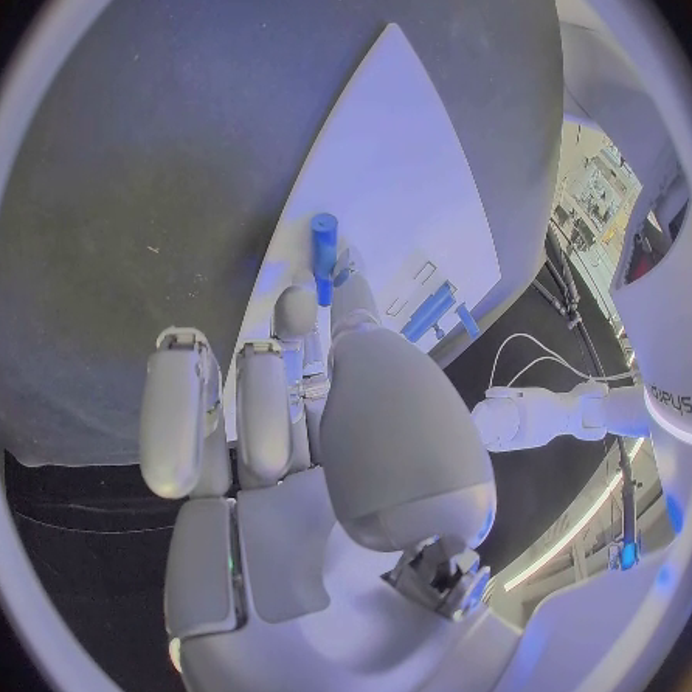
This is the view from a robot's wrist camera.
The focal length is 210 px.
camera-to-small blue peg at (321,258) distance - 11 centimetres
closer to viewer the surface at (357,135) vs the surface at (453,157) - the surface at (357,135)
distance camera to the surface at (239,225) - 9 centimetres
